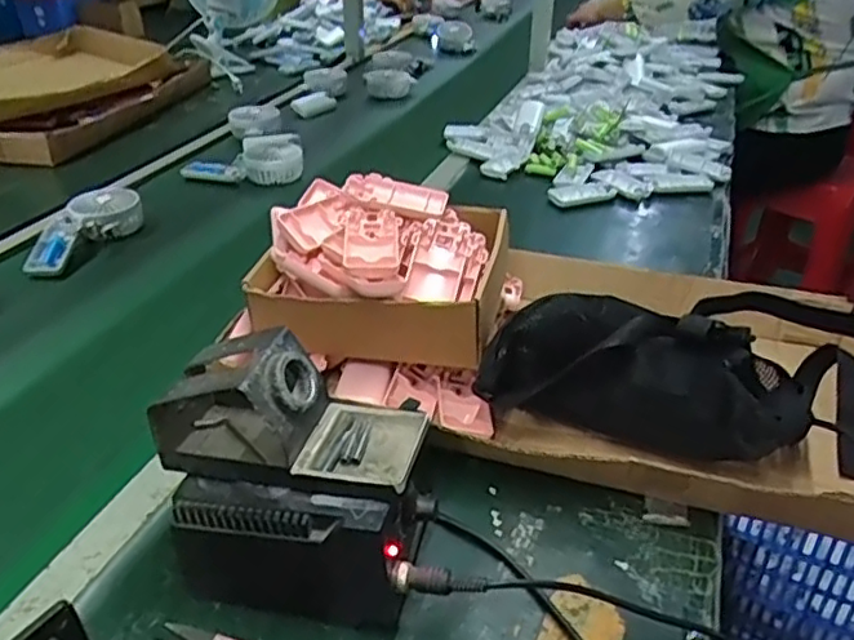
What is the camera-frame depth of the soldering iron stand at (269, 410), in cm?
46.9
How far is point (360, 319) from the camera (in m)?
0.643
